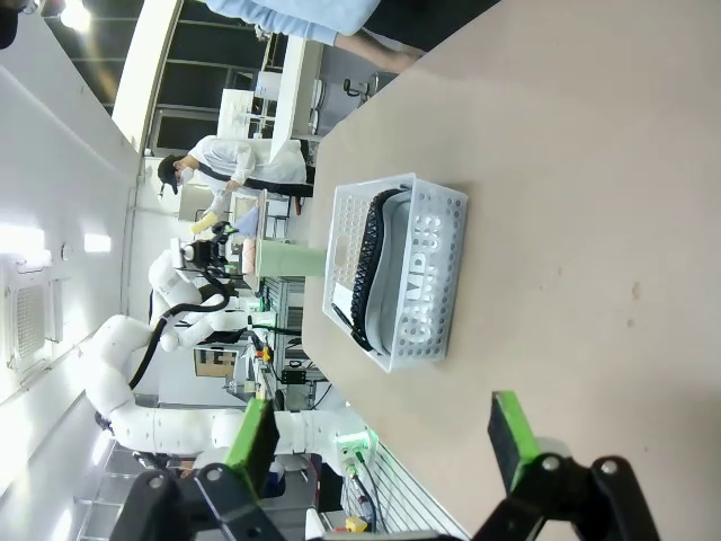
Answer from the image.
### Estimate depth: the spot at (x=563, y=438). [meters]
0.28

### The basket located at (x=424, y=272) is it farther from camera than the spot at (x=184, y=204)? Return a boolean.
False

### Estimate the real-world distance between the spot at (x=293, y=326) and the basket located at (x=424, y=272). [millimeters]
1884

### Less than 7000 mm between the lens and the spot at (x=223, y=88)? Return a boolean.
True

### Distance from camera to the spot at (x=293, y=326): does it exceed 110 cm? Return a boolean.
True

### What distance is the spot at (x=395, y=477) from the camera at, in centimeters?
85

